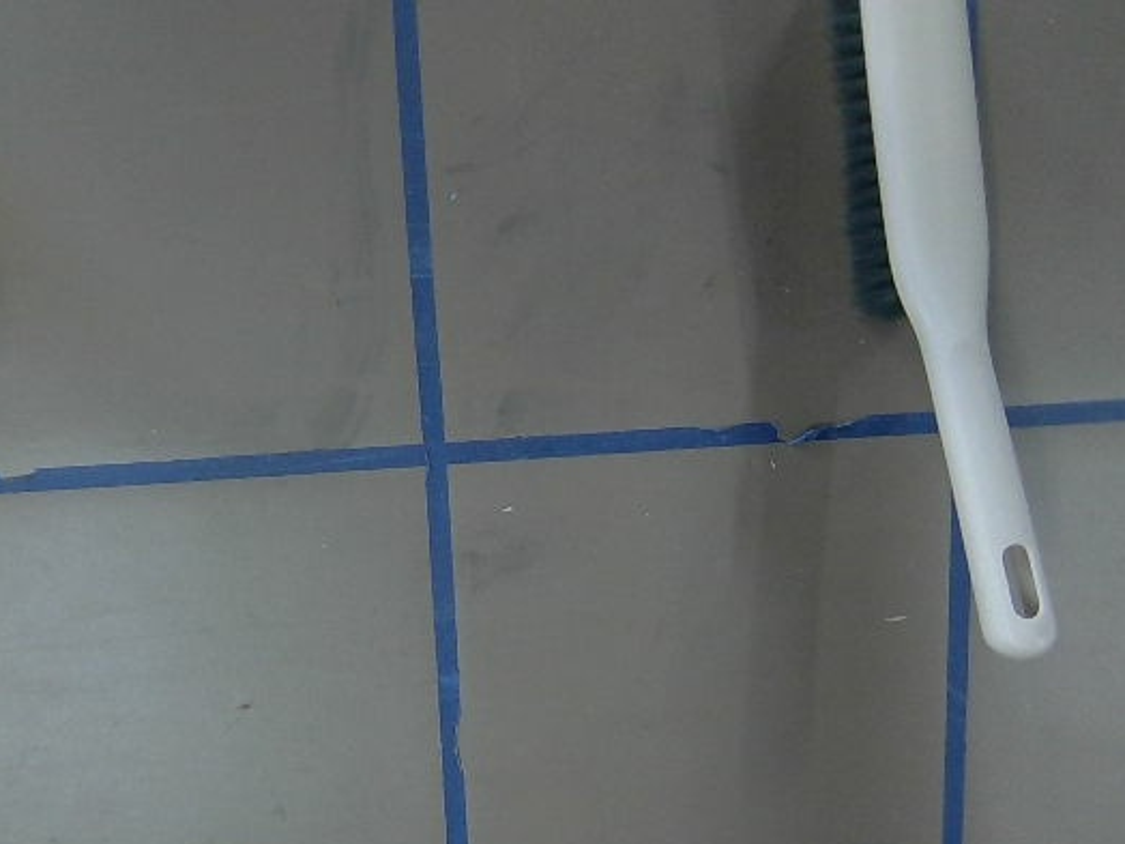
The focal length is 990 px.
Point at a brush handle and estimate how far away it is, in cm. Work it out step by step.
Position in the image: (1001, 548)
Edge pixels: (956, 341), (1025, 655)
Size in the image = √((1025 - 956)² + (655 - 341)²) = 321 px
True size ≈ 12.2 cm
Depth = focal length × true size / size in the image = 990 × 12.2 / 321 = 37.6 cm
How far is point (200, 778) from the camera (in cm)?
45.8
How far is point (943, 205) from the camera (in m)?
0.379
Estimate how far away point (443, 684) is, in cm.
45.6
